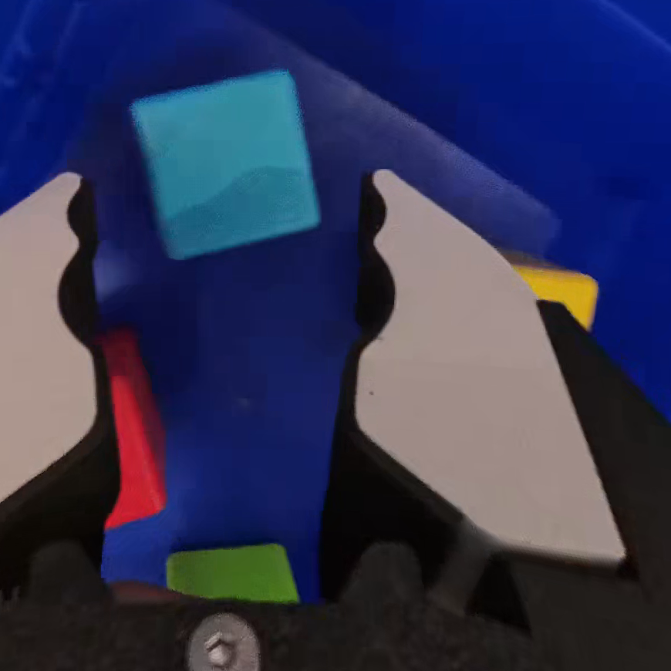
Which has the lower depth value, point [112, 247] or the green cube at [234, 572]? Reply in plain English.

The closer one is point [112, 247].

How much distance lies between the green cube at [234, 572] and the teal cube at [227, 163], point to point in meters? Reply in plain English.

Estimated: 0.141 meters.

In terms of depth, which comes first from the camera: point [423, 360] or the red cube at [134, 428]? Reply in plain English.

It looks like point [423, 360] is nearer.

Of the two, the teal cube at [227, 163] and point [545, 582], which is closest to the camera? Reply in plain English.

Point [545, 582], it seems.

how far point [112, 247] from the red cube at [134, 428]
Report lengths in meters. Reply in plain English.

Estimated: 0.059 meters.

